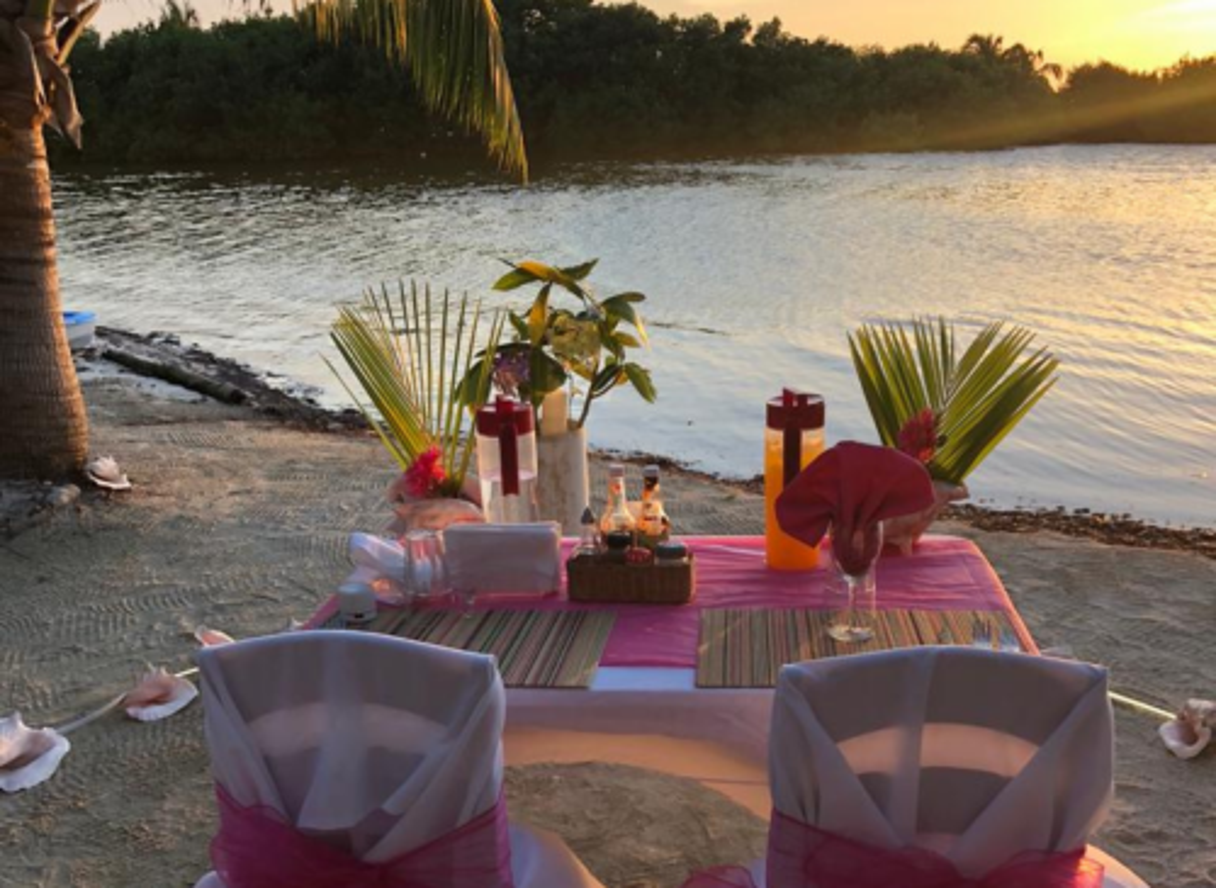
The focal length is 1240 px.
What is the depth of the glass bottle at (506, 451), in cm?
295.1
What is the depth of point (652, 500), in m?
2.650
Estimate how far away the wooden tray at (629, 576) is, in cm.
254.5
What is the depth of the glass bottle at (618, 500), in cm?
263.9
